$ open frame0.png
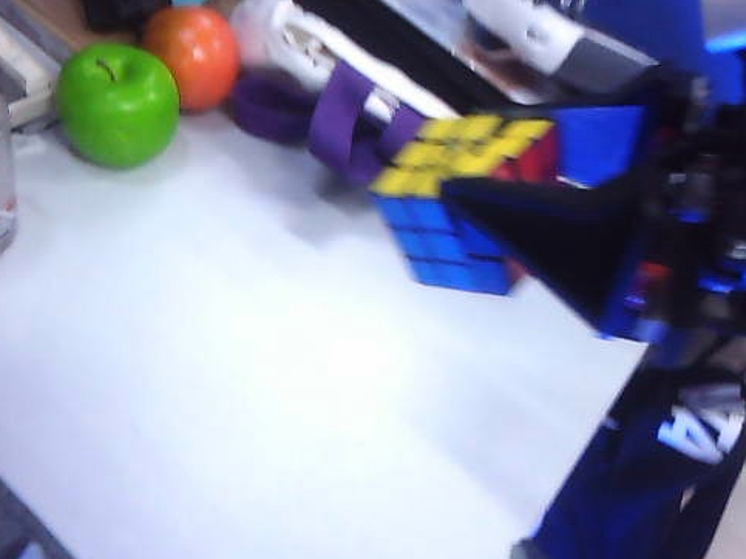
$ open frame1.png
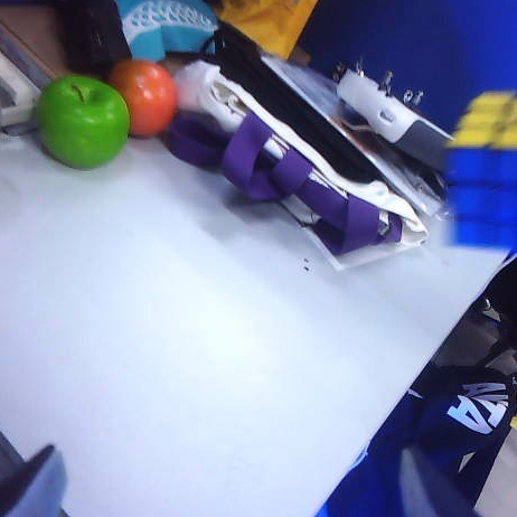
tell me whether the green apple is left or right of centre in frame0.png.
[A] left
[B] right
[A]
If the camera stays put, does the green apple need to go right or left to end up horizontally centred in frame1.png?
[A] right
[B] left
[A]
